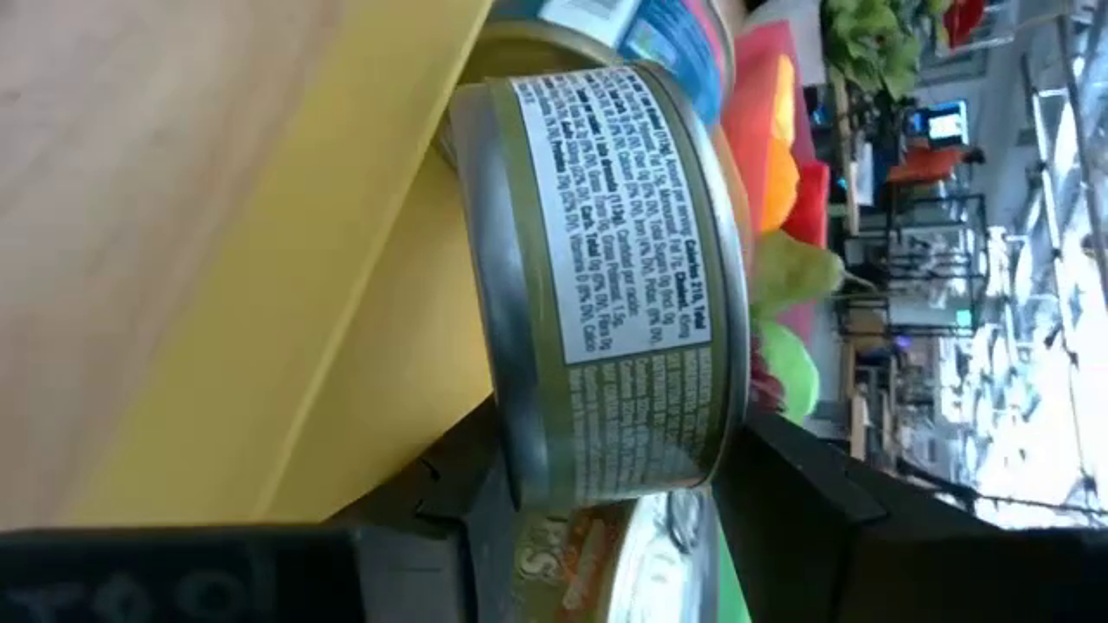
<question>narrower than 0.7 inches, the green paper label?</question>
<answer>nope</answer>
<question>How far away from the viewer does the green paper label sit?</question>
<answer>3.1 inches</answer>
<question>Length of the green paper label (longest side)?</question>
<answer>2.8 inches</answer>
